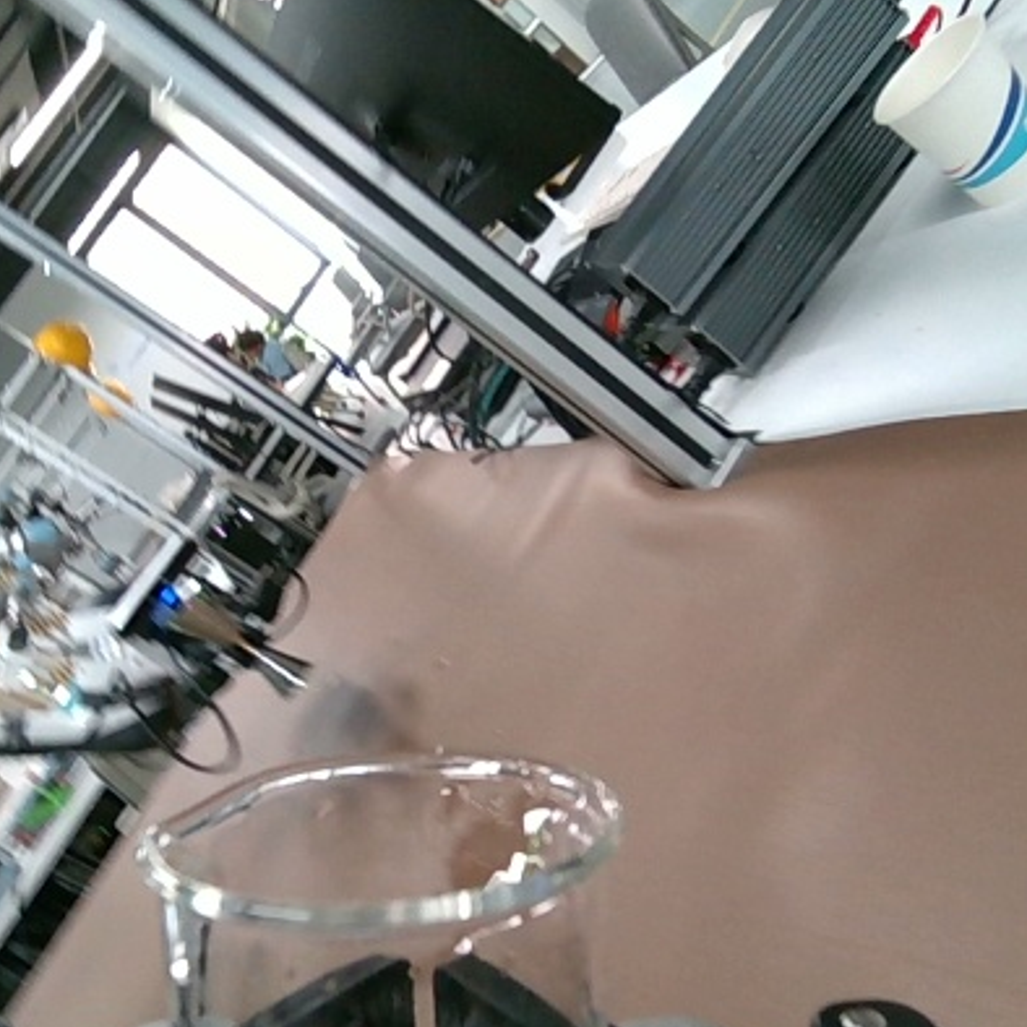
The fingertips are 204 millimeters off the tabletop.
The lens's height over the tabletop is 281 millimeters.
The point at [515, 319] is 169 millimeters above the tabletop.
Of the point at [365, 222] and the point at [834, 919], the point at [834, 919] is lower.
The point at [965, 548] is 0 millimeters above the tabletop.
